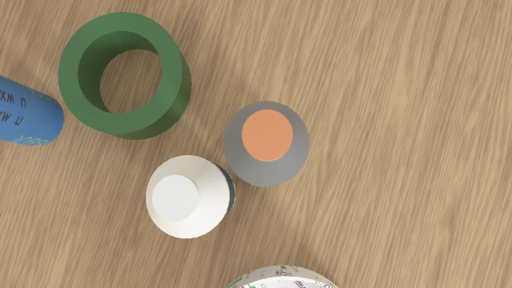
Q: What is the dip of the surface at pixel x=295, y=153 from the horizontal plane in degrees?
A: 61°
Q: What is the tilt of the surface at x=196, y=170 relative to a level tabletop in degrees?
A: 56°
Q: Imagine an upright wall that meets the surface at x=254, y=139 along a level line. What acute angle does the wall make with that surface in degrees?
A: 90°
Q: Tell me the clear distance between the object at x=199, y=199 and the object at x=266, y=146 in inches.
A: 0.3 inches
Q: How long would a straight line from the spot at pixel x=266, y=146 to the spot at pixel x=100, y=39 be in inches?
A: 8.6 inches
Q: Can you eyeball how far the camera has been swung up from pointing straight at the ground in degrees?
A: 6°
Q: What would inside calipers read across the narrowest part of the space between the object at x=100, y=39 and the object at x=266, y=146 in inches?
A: 2.4 inches
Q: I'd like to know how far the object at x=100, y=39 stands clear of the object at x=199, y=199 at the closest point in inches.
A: 1.7 inches
